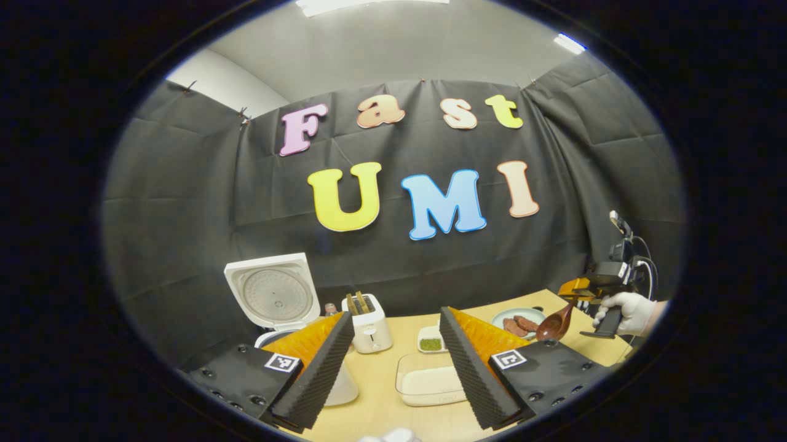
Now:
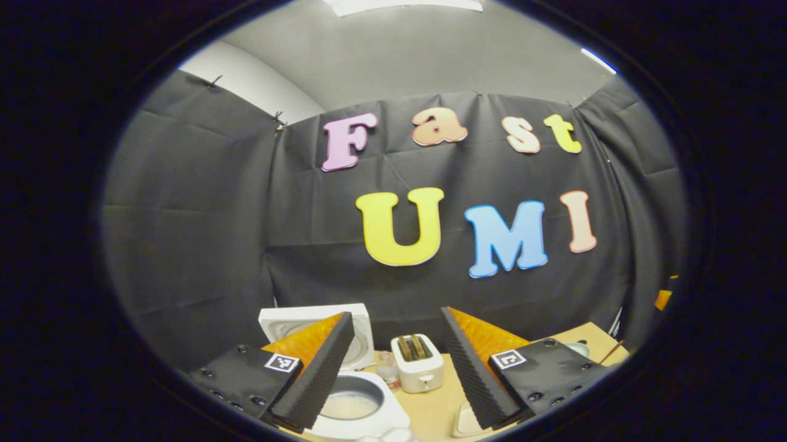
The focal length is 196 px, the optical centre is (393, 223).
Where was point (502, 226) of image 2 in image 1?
[437, 192]
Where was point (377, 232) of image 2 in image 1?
[326, 203]
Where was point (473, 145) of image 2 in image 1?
[411, 125]
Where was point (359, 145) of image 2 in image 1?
[311, 131]
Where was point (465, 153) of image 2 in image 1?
[403, 132]
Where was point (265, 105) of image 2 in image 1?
[232, 102]
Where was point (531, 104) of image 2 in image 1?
[474, 87]
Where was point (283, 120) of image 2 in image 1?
[248, 114]
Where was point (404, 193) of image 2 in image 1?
[347, 168]
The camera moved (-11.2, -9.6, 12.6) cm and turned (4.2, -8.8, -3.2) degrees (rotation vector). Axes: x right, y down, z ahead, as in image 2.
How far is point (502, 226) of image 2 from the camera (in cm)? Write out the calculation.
In image 1: (437, 192)
Lens distortion: too large to triangulate
Depth ≈ 73.5 cm
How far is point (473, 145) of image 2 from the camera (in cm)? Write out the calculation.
In image 1: (411, 125)
Lens distortion: too large to triangulate
Depth ≈ 80.4 cm
